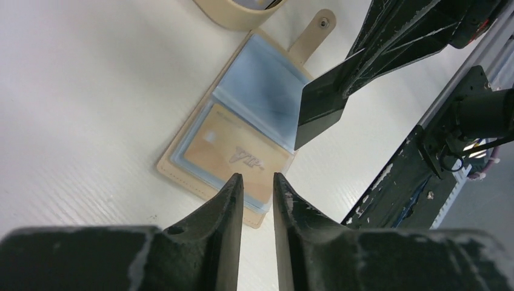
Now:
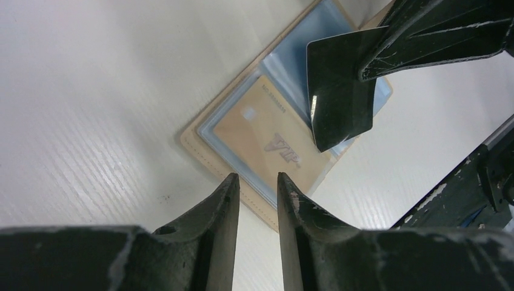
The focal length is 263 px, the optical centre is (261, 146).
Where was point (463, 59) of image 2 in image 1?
moved
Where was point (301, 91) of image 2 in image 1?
[248, 110]
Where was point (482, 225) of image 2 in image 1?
[430, 193]
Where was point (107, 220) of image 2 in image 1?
hidden
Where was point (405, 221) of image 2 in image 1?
[363, 201]
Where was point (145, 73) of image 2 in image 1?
[120, 121]
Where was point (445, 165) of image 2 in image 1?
[388, 148]
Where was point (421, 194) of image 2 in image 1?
[372, 175]
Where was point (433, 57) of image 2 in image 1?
moved
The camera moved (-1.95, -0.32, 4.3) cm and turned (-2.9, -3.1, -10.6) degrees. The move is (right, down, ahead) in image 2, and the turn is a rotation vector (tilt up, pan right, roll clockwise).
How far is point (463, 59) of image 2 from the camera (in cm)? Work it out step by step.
Match in image 1: it moved, so can't triangulate
Depth by eye ~ 15.8 cm
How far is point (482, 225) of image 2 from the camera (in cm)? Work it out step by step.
Match in image 1: (430, 193)
Lens distortion: small
Corrected for the turn = (430, 193) rotated by (2.9, 3.1, 10.6) degrees = (438, 213)
Shift in x = 438 - 482 = -44 px
Pixels from centre = 438 - 261 = 177 px
Depth = (focal length * move right - pixels from centre * move ahead) / shift = (263 * (-1.95) - 177 * 4.3) / (-44) = (-512.85 - 761.1) / (-44) = -1273.95 / (-44) = 29.0 cm
